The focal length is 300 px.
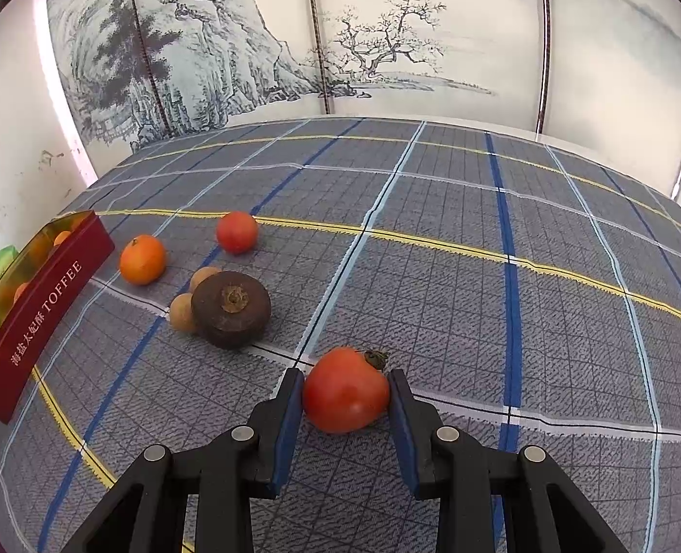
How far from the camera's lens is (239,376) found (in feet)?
0.450

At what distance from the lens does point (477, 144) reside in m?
0.350

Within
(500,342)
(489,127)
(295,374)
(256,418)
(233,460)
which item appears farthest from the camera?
(489,127)

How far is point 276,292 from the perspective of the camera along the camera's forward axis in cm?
17.8

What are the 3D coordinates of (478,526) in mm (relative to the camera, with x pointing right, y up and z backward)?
(28, -49, -39)

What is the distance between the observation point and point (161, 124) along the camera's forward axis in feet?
2.315

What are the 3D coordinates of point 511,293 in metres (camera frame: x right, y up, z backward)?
(0.102, -0.009, -0.157)

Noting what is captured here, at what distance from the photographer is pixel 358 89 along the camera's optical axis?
0.585 m

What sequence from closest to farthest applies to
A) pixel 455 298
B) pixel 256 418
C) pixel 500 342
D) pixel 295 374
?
pixel 256 418
pixel 295 374
pixel 500 342
pixel 455 298

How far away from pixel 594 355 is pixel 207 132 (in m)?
0.756

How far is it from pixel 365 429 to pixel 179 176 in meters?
0.423

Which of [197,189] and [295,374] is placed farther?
[197,189]

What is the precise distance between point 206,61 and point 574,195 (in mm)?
826

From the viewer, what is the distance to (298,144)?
39.1 cm

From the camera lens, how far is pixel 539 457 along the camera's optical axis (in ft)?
0.184

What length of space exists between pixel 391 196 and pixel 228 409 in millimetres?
206

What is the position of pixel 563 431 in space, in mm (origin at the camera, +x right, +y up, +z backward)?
(101, -68, -93)

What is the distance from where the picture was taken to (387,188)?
0.856 feet

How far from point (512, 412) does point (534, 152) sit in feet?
1.267

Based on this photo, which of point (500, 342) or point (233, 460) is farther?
point (500, 342)

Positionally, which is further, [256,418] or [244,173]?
[244,173]

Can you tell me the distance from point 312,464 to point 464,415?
67 mm

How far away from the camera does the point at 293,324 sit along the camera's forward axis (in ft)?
0.518
